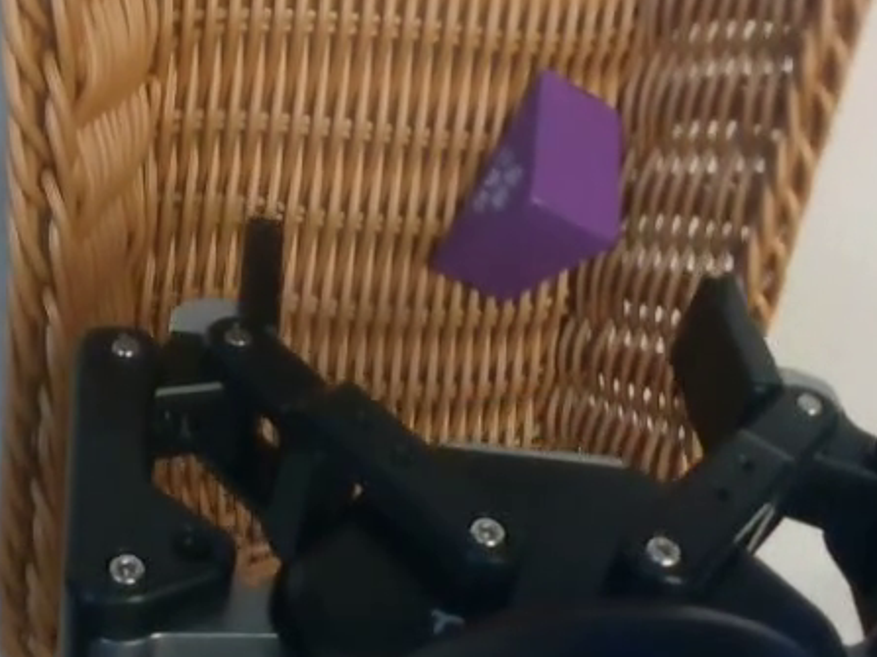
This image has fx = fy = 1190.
Along its longest axis, how long is the block?

That's around 6.0 centimeters.

How far does the camera sit from the block?

Maybe 30.7 centimeters.

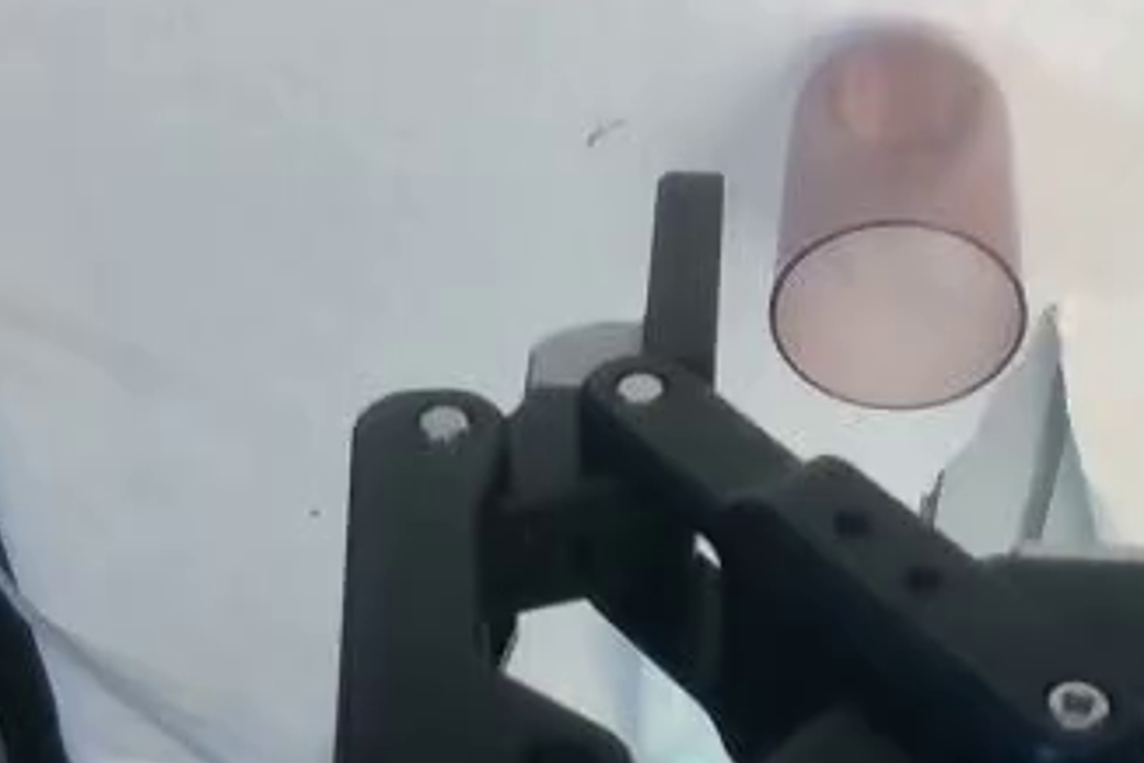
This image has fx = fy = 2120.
How far does the camera sit from the pink cup?

Maybe 55.1 centimeters.

